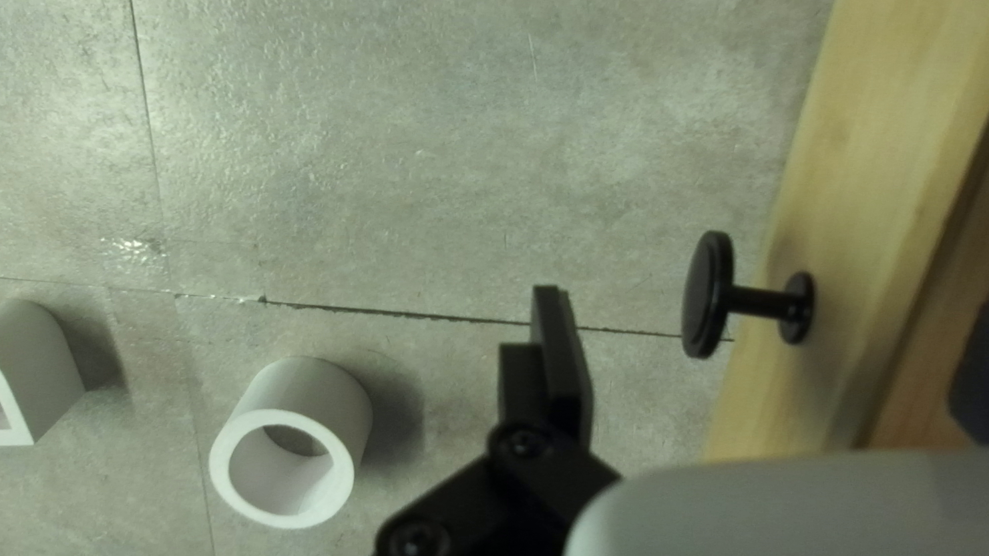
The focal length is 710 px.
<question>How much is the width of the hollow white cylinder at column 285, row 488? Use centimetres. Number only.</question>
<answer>5.8</answer>
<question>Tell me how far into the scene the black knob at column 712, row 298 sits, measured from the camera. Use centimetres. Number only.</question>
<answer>15.7</answer>
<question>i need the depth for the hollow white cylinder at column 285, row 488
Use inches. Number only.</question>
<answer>13.0</answer>
